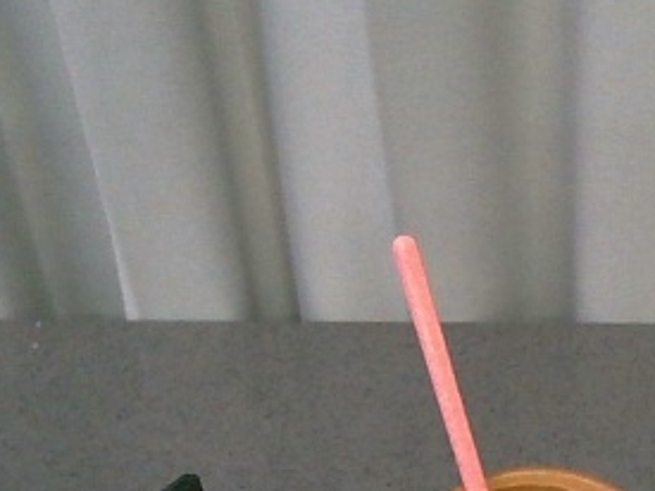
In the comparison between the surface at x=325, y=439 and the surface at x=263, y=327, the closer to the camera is the surface at x=325, y=439.
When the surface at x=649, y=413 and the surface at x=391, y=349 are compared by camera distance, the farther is the surface at x=391, y=349.
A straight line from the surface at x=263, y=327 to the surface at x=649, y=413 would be 278 millimetres long.
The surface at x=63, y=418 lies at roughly 618 millimetres from the camera.
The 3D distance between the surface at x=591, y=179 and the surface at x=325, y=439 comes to 235 millimetres.
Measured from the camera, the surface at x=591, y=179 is 597 millimetres away.
